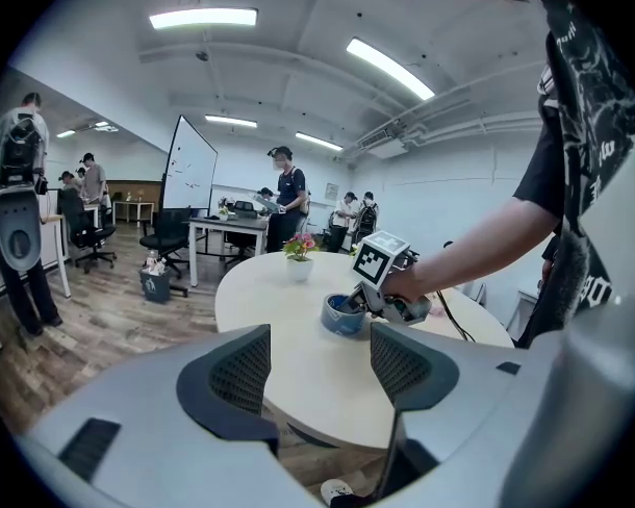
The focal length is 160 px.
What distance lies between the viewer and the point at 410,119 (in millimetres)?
2353

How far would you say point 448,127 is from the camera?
168.2 cm

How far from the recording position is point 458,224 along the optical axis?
2.144m

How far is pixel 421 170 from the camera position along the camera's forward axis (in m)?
2.892

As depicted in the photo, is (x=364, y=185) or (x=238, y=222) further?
(x=364, y=185)

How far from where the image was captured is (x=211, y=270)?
209.4cm

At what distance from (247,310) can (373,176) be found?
5.213 meters

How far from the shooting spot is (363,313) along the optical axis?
0.285m

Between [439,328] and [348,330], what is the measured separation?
26.7 cm

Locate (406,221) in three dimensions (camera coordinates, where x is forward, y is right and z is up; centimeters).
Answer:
(324.8, 202.1, 74.3)

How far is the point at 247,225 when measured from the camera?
1622 millimetres

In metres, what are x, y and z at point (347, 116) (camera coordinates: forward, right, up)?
(3.014, 0.699, 3.321)

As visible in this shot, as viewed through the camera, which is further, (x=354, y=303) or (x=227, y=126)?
(x=227, y=126)

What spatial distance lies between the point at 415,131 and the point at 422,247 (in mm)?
2344

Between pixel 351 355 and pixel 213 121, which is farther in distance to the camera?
pixel 213 121

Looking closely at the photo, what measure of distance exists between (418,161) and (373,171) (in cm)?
170.5

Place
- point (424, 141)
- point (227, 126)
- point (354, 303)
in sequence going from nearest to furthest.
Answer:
point (354, 303) → point (424, 141) → point (227, 126)

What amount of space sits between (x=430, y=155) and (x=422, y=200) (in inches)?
41.56

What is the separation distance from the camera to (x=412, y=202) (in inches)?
122.36

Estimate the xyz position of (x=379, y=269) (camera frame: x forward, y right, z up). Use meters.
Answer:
(0.230, 0.094, -0.023)

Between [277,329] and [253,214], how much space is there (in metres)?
2.770

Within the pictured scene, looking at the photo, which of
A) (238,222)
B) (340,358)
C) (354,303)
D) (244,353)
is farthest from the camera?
(238,222)

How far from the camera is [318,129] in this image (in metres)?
3.720
